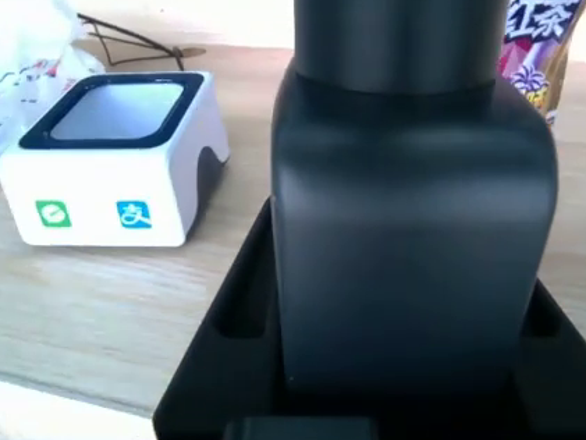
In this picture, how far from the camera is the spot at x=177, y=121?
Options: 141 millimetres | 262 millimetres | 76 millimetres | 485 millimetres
262 millimetres

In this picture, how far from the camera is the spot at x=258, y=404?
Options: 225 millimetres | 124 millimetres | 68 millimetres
68 millimetres

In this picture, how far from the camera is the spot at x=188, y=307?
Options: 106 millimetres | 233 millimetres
233 millimetres

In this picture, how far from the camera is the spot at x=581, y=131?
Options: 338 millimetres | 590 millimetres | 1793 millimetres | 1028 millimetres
338 millimetres

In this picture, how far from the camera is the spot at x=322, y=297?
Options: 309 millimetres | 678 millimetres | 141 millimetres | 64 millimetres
64 millimetres

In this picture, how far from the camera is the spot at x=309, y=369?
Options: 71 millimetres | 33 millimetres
71 millimetres

